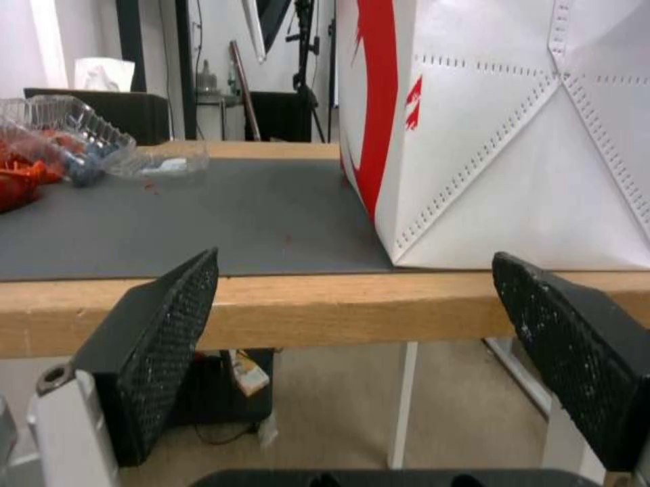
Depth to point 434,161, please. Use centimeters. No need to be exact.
20

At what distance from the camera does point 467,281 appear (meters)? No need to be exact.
0.20

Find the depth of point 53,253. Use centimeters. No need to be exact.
23

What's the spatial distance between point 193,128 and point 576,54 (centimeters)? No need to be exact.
146

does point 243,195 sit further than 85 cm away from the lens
No

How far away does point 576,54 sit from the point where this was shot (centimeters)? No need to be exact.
19

